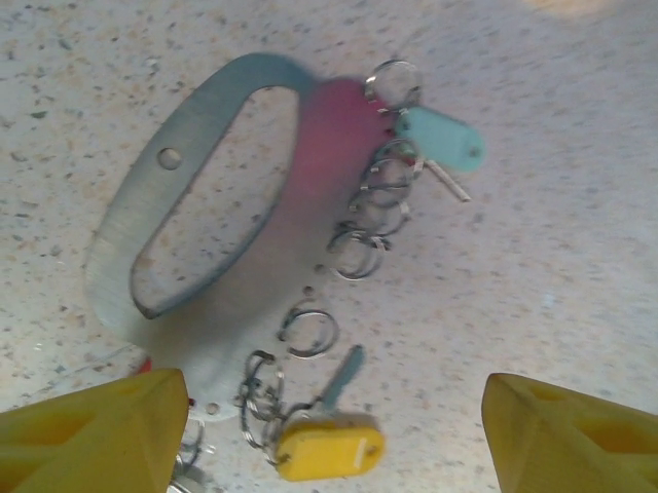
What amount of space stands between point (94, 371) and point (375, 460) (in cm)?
11.8

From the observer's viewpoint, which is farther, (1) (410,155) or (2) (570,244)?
(2) (570,244)

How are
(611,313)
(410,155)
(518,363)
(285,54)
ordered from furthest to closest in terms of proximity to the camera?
1. (611,313)
2. (518,363)
3. (410,155)
4. (285,54)

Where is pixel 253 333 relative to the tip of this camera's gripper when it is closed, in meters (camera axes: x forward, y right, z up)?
(0.064, -0.031, 0.000)

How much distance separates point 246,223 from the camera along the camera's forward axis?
15.7 cm

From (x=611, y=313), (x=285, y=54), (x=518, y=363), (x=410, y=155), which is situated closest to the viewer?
(x=285, y=54)

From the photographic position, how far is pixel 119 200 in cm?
14.1

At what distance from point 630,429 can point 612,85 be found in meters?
0.24

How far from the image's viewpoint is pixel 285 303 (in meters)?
0.16

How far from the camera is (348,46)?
17.4cm

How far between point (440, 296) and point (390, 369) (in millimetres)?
42

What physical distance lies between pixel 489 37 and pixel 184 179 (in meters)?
0.17

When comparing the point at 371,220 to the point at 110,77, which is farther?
the point at 371,220

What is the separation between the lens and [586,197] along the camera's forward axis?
0.748ft

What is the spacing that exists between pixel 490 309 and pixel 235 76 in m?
0.16

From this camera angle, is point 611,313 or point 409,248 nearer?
point 409,248

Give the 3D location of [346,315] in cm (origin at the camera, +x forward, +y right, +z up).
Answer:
(17.2, 0.8, -3.0)

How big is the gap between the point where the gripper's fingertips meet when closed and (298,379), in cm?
7.5

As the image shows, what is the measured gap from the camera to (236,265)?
6.12 inches

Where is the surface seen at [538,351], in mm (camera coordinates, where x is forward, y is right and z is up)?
(212, 112, -57)

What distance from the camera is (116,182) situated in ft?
0.46

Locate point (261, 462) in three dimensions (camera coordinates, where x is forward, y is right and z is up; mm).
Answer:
(157, -27, -86)

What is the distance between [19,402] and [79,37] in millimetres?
124

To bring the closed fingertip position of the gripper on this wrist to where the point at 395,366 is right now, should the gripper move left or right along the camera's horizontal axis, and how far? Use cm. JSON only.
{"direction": "right", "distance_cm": 2.9}

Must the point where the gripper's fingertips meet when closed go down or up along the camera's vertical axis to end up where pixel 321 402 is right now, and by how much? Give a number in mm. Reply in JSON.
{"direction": "down", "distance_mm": 31}

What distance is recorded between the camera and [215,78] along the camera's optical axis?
0.503 ft

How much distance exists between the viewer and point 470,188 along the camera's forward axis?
7.78 inches
